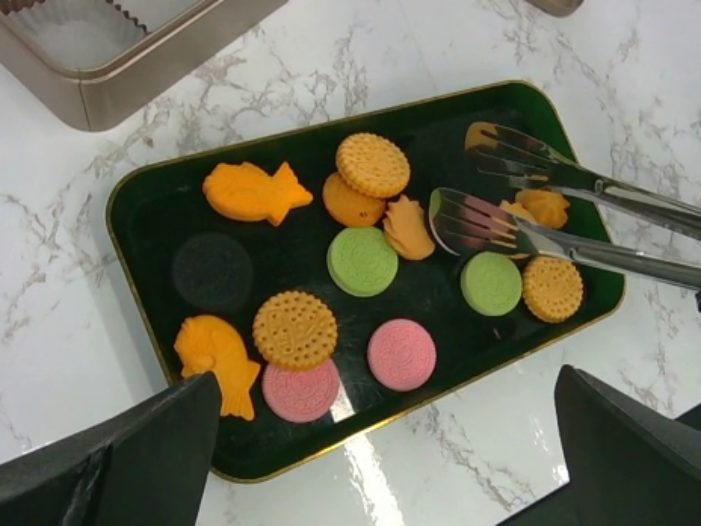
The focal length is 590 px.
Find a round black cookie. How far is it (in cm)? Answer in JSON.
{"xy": [212, 272], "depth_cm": 32.9}
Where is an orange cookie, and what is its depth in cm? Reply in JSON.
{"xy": [349, 207], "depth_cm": 36.5}
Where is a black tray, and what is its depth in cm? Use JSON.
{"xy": [159, 207], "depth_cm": 33.6}
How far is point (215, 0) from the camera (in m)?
0.322
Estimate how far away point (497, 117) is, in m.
0.438
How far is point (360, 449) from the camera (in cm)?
35.8
